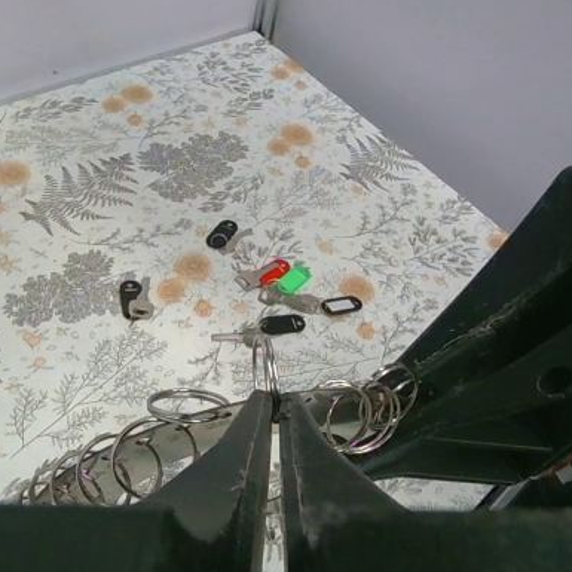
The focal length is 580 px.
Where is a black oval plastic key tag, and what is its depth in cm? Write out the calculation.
Position in the image: (274, 326)
Edges: (259, 325), (303, 325)
Span in the image = 303 - 259 = 44 px
Actual span ~ 4.6 cm
Distance from the camera = focal length * actual span / span in the image = 580 * 4.6 / 44 = 60.6 cm
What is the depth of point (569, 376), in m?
0.162
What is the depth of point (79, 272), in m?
0.589
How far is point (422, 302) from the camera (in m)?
0.658
